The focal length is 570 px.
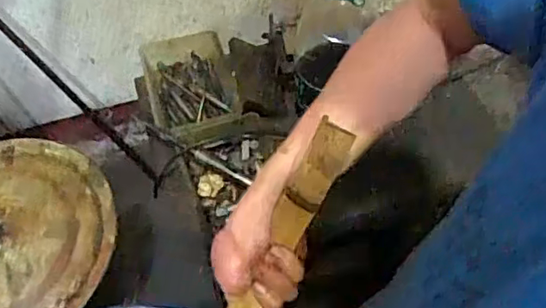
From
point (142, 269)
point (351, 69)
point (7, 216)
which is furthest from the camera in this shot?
point (142, 269)

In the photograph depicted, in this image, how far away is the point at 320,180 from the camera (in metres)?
0.441

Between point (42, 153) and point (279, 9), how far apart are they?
89.7 centimetres

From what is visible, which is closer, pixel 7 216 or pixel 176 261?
pixel 7 216

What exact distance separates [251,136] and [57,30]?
0.512 m

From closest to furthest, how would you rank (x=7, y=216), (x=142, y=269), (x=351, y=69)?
(x=351, y=69) < (x=7, y=216) < (x=142, y=269)

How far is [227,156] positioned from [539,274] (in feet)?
2.958

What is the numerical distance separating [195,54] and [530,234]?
1.100 m

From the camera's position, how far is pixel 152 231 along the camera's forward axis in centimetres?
83.2

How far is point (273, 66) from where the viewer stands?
1238 mm

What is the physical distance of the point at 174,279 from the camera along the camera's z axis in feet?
2.655

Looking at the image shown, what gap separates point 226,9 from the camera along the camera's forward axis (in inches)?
55.03

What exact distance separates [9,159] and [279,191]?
0.388 meters

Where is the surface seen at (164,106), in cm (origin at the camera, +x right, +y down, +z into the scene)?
(-23.4, -10.4, 122.4)

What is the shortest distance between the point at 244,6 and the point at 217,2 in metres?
0.073

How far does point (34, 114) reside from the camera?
1.458 metres

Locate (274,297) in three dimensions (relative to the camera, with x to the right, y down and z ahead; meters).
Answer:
(0.001, 0.115, 0.484)

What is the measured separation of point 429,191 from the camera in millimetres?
1260

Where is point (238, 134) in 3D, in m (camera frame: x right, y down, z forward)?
(-0.068, -0.042, 1.148)

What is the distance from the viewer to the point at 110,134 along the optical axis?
156.9 centimetres

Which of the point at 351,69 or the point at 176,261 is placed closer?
the point at 351,69

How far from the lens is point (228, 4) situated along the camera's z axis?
1.388 meters
